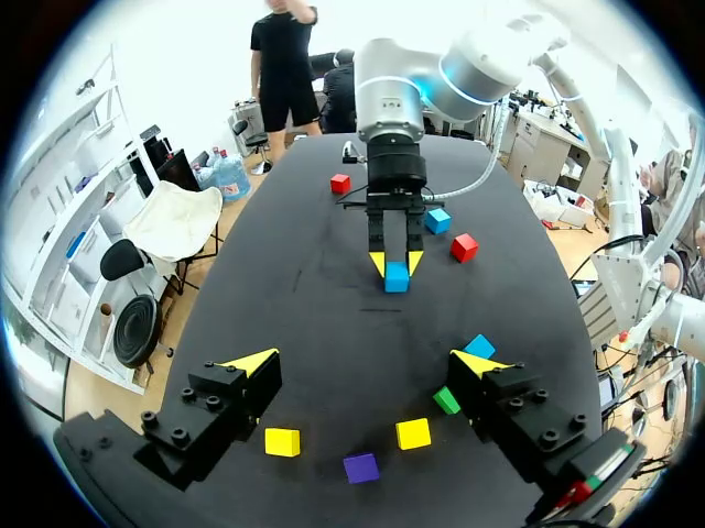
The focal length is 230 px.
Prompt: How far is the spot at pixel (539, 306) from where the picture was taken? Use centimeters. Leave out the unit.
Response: 29.2

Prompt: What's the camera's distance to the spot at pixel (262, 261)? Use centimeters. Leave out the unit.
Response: 37.0

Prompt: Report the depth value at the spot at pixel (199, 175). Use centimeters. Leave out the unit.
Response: 146.4

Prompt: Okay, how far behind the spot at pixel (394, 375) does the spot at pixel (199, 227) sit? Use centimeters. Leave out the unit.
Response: 83.6

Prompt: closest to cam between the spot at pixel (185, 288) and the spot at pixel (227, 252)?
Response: spot at pixel (227, 252)

